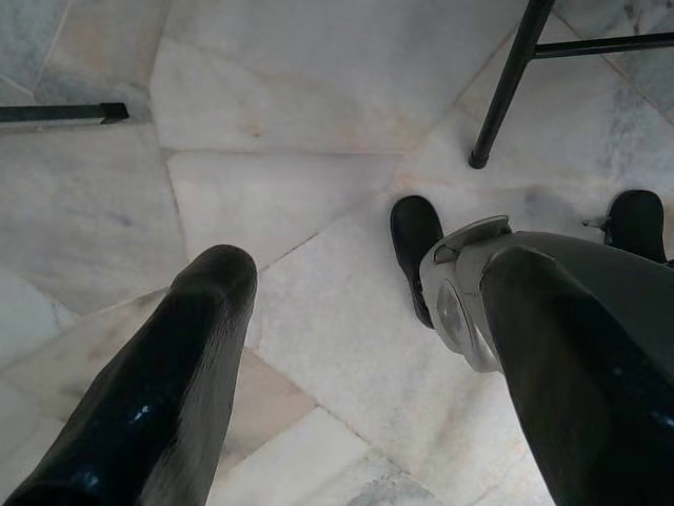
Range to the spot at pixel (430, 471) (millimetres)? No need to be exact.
648
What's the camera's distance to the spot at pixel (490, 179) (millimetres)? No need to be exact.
591
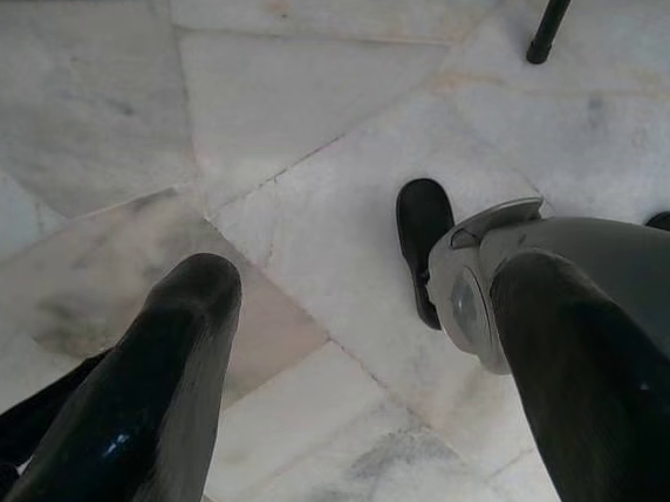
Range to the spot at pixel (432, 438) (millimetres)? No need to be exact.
628
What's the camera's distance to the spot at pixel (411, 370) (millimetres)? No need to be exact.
618
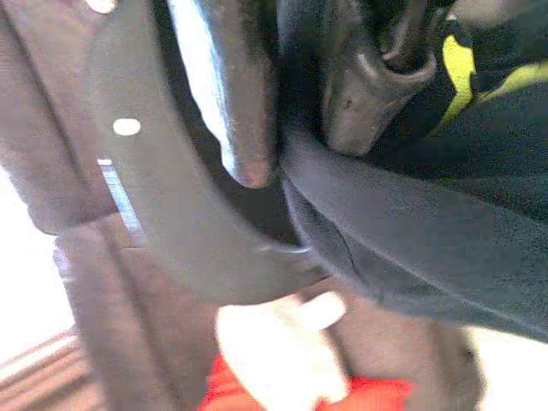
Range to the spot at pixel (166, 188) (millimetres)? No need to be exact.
410
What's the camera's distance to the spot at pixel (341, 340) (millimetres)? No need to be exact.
697
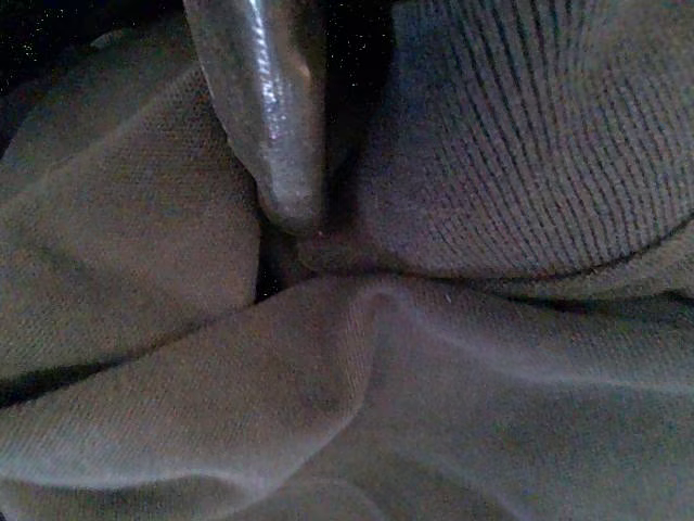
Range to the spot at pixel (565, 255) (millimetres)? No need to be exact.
67
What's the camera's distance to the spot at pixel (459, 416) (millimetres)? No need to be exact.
105
